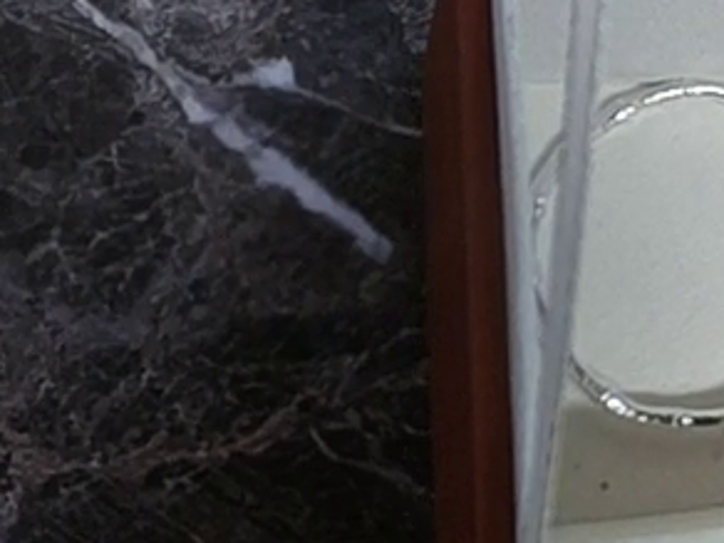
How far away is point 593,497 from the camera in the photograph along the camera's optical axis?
13.9cm

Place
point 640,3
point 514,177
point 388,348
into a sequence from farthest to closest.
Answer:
point 388,348 > point 640,3 > point 514,177

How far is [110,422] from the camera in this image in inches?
5.78

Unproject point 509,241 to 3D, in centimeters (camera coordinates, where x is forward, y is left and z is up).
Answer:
(8.9, -1.6, 0.3)

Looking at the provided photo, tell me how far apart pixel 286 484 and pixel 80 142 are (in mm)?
74

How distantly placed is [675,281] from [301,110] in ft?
0.250

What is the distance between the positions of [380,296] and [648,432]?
2.09 inches

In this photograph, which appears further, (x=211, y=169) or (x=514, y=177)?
(x=211, y=169)

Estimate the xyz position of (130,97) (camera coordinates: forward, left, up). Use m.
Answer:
(0.159, 0.045, 0.033)

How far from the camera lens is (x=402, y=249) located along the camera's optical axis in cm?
15.3

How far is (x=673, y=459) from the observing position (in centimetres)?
14.0

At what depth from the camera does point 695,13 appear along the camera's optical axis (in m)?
0.130

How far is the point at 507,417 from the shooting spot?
88 millimetres

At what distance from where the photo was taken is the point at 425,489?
14.4cm

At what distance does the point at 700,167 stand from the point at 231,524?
0.108 metres

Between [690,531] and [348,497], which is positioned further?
[348,497]

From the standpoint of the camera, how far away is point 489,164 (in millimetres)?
92

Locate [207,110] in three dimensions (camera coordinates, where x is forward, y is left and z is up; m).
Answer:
(0.159, 0.030, 0.030)

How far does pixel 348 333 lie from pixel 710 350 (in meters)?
0.065

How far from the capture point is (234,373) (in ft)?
0.488

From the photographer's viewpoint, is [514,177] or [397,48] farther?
[397,48]

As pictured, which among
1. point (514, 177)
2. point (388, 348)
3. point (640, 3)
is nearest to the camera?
point (514, 177)

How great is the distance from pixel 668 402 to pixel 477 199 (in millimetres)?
71
